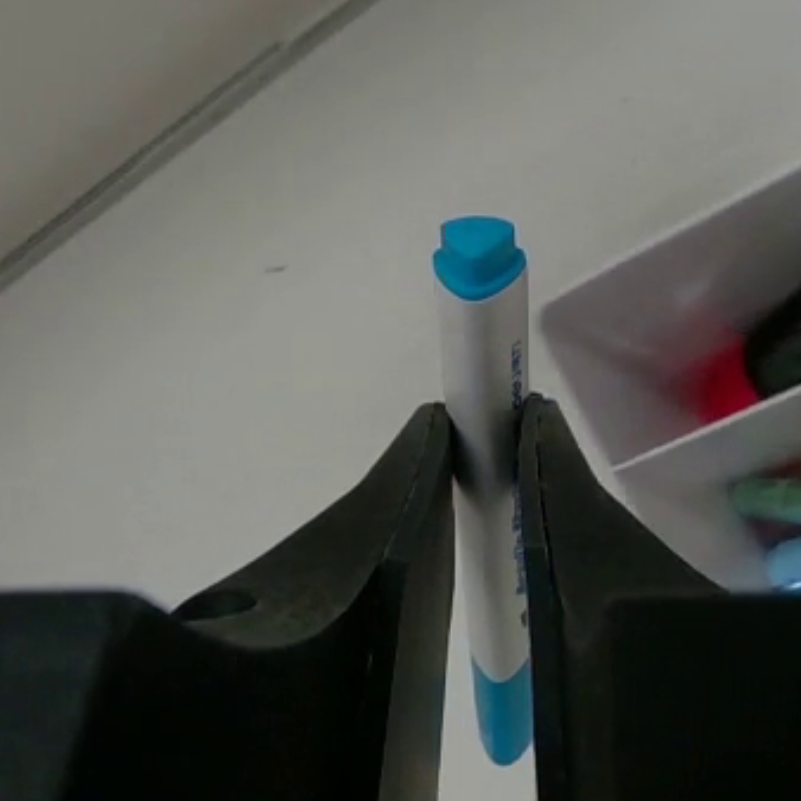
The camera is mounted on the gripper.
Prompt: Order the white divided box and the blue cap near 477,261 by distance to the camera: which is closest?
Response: blue cap

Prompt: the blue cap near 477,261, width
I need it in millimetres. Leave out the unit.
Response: 12

